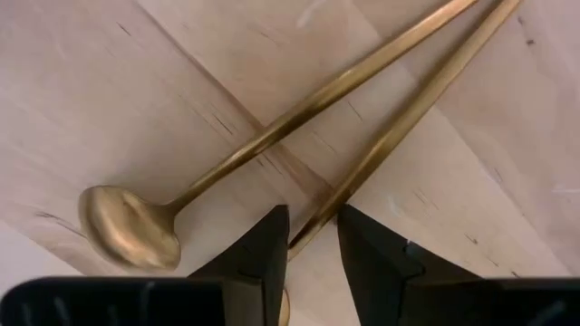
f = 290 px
The sideways correction needed to align the end effector with the spoon @ [128, 223] is 5.9 centimetres to the left.
The gap from the gripper tips to the thin handle @ [393, 130] is around 4.0 centimetres.
